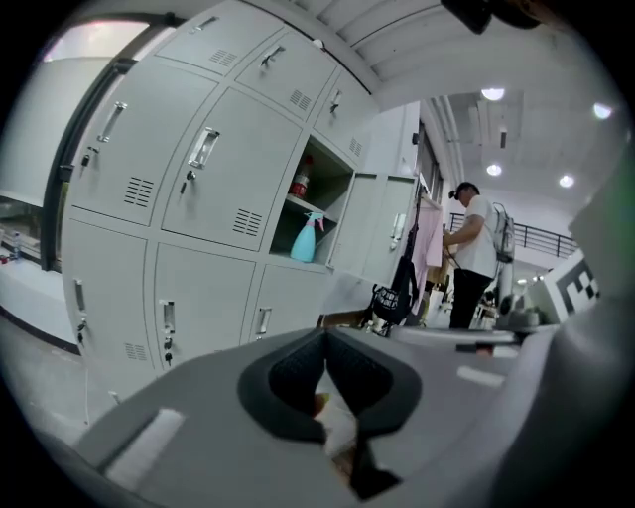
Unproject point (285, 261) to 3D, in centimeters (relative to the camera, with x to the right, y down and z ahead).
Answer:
(-11.0, 2.2, 47.2)

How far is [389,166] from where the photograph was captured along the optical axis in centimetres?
145.1

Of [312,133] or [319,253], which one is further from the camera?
[319,253]

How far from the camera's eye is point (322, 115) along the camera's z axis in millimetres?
421

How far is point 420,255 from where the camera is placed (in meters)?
1.141

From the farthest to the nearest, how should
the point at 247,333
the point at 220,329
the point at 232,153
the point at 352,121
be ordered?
the point at 352,121
the point at 247,333
the point at 220,329
the point at 232,153

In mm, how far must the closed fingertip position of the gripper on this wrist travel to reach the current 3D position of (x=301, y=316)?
494

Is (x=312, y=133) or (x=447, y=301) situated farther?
(x=447, y=301)

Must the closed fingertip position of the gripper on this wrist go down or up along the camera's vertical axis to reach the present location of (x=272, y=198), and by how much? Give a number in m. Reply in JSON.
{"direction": "up", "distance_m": 0.213}

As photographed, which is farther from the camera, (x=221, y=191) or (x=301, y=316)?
(x=301, y=316)

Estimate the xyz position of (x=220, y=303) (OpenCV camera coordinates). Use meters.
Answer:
(-0.279, 0.138, 0.368)

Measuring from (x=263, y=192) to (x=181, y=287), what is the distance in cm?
33.3

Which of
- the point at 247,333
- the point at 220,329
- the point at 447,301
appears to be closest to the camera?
the point at 220,329

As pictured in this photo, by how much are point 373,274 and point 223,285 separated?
474 mm

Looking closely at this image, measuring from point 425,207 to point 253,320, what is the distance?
4.853 feet

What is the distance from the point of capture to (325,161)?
1.901ft

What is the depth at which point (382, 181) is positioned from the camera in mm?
517

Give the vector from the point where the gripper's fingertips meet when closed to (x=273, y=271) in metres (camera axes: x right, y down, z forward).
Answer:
(-0.152, -0.001, 0.342)

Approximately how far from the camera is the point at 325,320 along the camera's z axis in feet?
4.431

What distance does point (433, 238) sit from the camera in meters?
1.125

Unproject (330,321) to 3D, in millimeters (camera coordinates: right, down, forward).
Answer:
(110, 664, 1394)

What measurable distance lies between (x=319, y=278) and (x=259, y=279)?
23.7 centimetres

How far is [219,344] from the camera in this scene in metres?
0.378

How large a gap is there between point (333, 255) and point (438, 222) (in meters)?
1.167

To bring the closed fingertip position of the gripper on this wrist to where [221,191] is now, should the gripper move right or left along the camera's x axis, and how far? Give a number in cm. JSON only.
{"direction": "left", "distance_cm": 25.2}

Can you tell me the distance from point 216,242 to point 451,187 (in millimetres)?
6442

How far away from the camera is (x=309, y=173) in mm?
605
